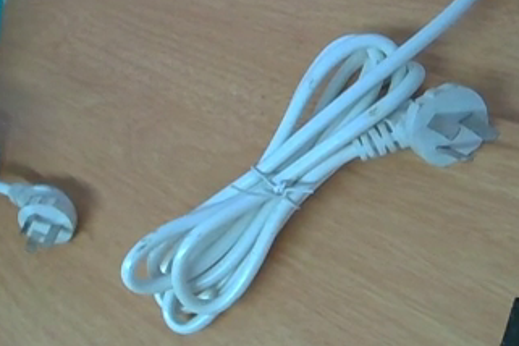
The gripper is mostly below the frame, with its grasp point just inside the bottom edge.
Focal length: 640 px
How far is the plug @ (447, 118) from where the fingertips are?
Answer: 19.6 centimeters
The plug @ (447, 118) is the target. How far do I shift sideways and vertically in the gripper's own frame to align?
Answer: 9.7 centimeters right, 4.4 centimeters down
